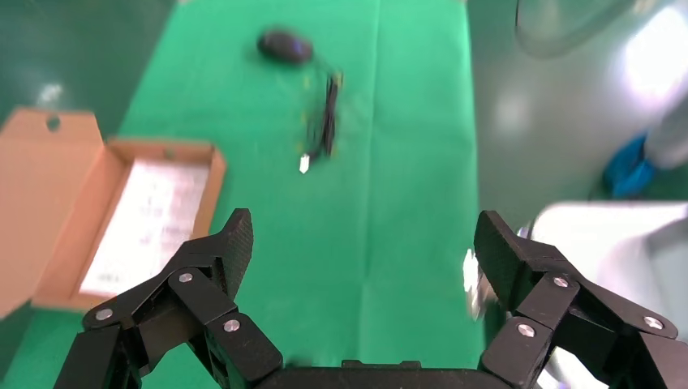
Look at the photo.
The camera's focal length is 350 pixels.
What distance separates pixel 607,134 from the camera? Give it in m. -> 0.504 m
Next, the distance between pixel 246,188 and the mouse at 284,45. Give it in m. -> 0.257 m
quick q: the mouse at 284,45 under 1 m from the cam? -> yes
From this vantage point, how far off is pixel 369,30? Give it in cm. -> 61.5 cm
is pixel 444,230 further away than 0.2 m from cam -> yes
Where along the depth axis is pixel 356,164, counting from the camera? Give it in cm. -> 51.1 cm
